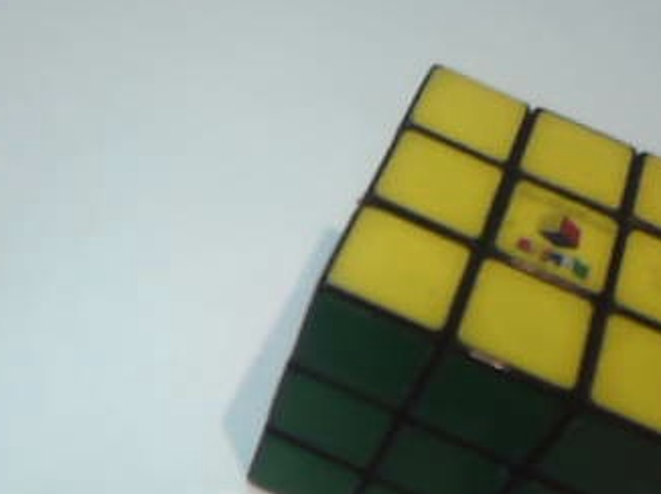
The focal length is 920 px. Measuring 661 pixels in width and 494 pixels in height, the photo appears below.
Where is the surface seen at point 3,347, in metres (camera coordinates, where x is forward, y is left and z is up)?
(0.169, 0.061, -0.019)

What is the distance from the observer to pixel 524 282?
0.129 m

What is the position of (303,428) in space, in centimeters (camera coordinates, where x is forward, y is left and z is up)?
(14.4, 0.4, -2.9)

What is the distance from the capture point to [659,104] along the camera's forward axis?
0.271 meters

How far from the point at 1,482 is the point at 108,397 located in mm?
24

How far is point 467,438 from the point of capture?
131 mm

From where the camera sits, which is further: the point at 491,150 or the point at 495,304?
the point at 491,150

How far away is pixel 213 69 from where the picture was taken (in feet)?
0.769

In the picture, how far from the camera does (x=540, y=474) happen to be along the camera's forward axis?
13.1cm

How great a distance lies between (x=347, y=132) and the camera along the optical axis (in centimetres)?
23.1

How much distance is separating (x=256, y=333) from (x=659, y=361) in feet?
0.277

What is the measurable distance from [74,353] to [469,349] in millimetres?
85

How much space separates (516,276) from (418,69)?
135 millimetres

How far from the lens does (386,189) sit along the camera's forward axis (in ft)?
0.443

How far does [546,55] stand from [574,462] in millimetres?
172

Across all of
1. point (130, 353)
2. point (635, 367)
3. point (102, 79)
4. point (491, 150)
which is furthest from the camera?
point (102, 79)

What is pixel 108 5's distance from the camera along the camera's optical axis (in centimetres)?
24.1

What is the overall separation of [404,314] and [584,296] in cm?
2.8

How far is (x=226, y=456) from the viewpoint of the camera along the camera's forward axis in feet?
0.542

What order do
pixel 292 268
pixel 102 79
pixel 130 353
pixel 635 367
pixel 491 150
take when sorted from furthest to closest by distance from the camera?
pixel 102 79, pixel 292 268, pixel 130 353, pixel 491 150, pixel 635 367

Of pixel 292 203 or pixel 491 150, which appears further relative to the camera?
pixel 292 203

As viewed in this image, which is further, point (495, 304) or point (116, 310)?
point (116, 310)

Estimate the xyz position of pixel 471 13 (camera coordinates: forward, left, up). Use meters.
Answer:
(0.278, -0.041, 0.068)
